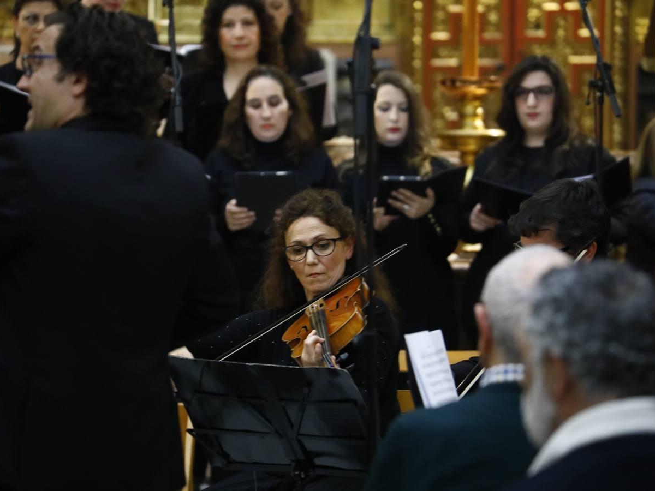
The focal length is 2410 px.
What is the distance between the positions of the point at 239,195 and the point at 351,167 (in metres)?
1.03

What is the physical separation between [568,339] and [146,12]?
1269cm

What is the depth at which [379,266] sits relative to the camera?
26.7 ft

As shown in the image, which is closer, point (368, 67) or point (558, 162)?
point (368, 67)

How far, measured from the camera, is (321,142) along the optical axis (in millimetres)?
10891

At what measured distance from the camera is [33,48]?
5405 millimetres

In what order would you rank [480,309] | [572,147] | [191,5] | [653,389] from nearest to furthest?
[653,389]
[480,309]
[572,147]
[191,5]

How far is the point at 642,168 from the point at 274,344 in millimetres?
4036

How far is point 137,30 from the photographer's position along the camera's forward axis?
475 centimetres

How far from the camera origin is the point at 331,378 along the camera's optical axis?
19.2ft

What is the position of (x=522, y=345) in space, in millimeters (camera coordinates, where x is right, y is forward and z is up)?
(297, 3676, -153)

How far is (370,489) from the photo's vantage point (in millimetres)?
4051

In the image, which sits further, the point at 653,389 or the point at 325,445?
the point at 325,445

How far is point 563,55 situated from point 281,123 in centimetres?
612

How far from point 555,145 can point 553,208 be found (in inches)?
139

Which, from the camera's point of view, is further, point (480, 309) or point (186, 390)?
point (186, 390)

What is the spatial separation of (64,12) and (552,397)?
1.69 m

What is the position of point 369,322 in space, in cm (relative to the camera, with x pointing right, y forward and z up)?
(9, 523, -17)

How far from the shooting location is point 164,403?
15.5 ft

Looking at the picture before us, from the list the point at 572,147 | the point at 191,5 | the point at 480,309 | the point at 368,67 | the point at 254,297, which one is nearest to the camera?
the point at 480,309

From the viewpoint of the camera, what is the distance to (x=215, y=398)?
6253 mm

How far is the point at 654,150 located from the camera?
10.8m

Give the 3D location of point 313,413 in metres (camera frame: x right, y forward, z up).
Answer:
(-0.03, 6.01, -0.42)
